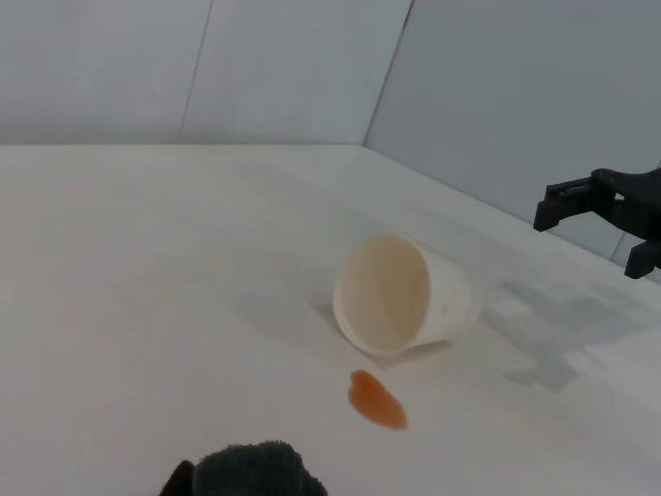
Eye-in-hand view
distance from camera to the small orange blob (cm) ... 33.8
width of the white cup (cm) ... 9.2
